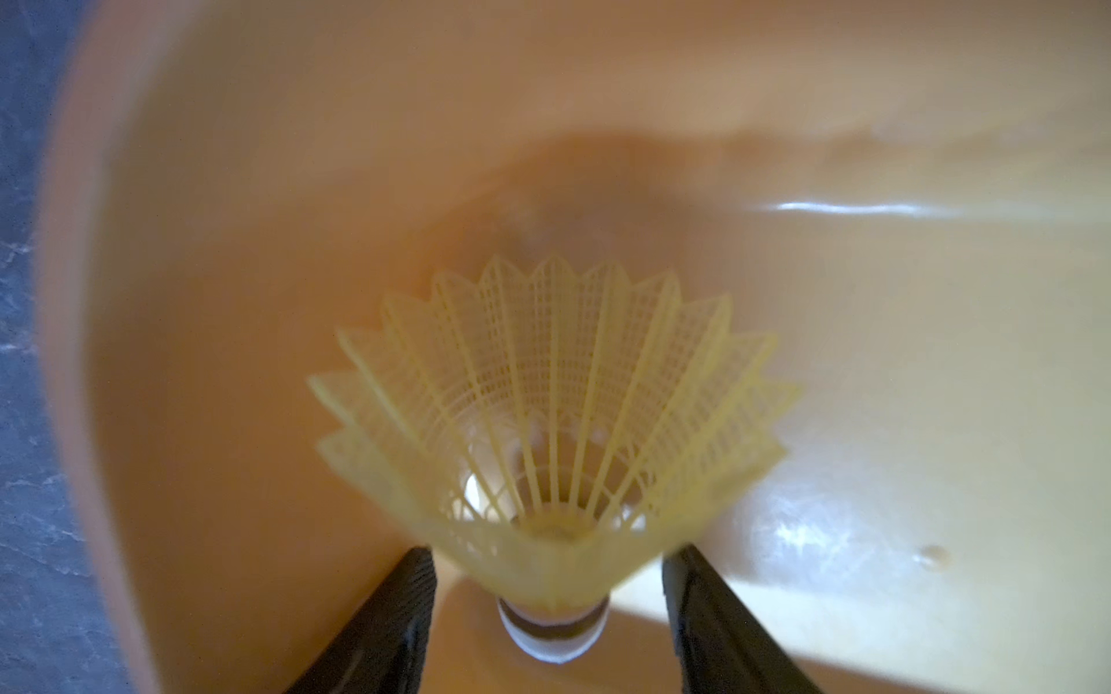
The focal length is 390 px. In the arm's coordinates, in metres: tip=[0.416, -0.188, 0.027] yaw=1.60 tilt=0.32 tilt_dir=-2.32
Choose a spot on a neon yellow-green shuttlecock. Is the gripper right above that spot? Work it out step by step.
Neon yellow-green shuttlecock: at (526, 425)
Where the gripper would land: (559, 537)
Error right in the picture ≈ -0.006 m
Error up in the picture ≈ 0.033 m
Picture right, in the arm's axes = (cos(yaw), sin(yaw)) = (cos(1.60), sin(1.60)) = (-0.029, 1.000)
Picture up, in the arm's axes = (-sin(yaw), cos(yaw)) = (-1.000, -0.029)
Move = error right · picture right + error up · picture up = -0.006 · (-0.029, 1.000) + 0.033 · (-1.000, -0.029) = (-0.033, -0.007) m
Goal = tip + move = (0.416, -0.188) + (-0.033, -0.007) = (0.383, -0.195) m
Length of the move = √((-0.033)² + (-0.007)²) = 0.034 m
Lined up (within 0.02 m)? 0.034 ≥ 0.02, so no
